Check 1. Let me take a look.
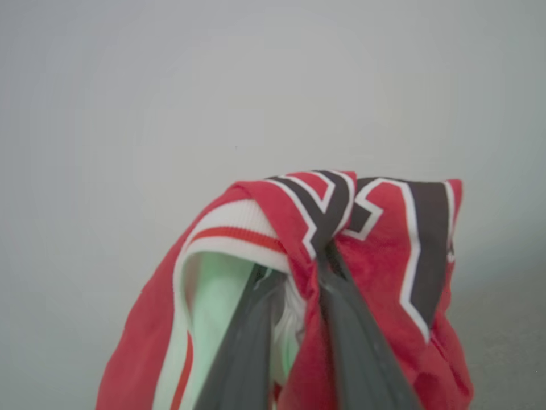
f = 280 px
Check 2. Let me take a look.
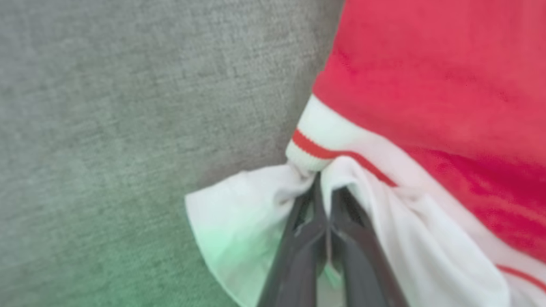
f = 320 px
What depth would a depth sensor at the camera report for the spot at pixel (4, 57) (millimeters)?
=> 89
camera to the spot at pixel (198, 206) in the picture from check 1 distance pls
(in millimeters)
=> 467
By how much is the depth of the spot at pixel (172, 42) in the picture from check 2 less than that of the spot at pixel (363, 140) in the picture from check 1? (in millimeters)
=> 318
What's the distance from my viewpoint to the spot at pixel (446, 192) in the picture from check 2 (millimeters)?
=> 97
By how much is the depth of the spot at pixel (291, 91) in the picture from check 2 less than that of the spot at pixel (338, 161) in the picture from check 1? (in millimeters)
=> 330
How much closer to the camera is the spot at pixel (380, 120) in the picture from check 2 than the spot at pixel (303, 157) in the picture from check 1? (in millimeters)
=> 329
